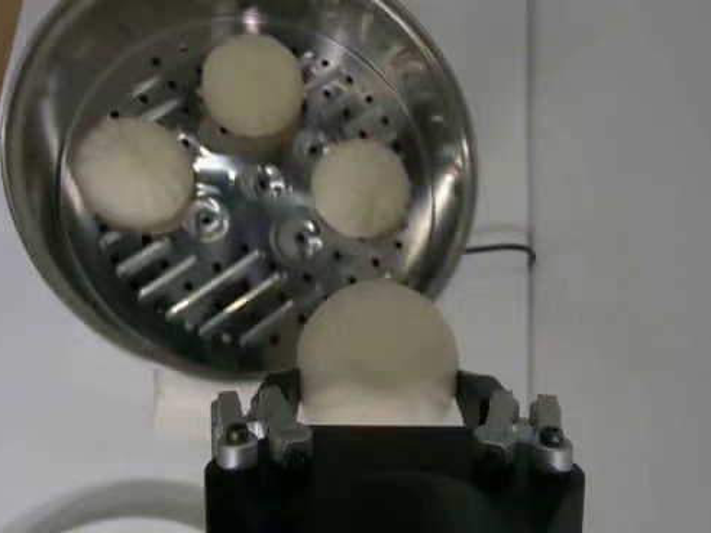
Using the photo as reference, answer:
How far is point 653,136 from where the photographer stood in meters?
0.441

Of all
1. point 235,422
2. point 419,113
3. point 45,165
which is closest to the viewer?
point 235,422

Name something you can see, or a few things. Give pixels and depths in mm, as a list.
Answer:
- perforated tray (249,274): 374 mm

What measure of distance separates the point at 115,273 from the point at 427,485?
295mm

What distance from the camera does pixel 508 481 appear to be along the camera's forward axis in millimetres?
142

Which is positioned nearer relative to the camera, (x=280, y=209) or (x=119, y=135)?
(x=119, y=135)

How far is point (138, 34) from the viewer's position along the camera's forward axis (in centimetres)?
36.5

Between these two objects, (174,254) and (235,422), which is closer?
(235,422)

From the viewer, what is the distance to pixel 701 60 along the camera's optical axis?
0.394m

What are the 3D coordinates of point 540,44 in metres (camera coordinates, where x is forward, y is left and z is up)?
(0.622, -0.241, 0.289)

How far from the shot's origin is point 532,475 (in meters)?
0.146

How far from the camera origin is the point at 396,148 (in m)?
0.396

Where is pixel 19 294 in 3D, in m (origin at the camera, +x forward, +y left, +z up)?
(0.454, 0.323, -0.027)

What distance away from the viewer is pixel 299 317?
37.8 centimetres

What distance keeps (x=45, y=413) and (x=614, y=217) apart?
23.09 inches

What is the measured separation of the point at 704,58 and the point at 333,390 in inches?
16.16

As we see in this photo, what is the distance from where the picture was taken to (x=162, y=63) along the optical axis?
1.256 feet

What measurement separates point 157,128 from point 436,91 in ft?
0.673
